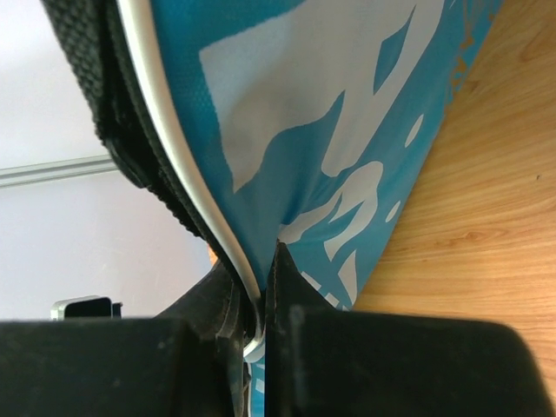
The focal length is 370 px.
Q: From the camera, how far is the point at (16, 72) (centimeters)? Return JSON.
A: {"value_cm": 41.3}
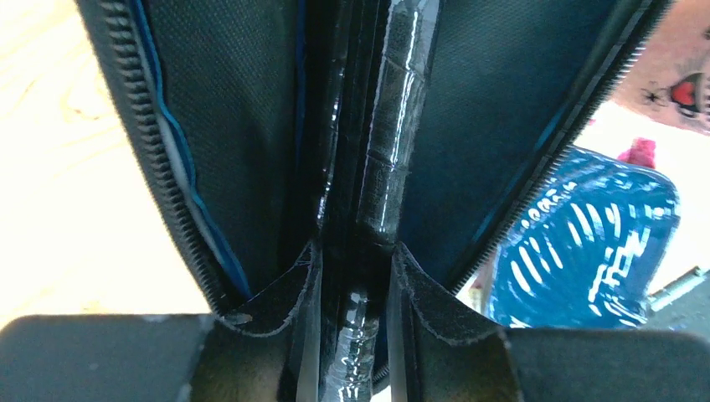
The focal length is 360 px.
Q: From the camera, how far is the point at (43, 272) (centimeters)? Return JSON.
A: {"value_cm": 19.4}
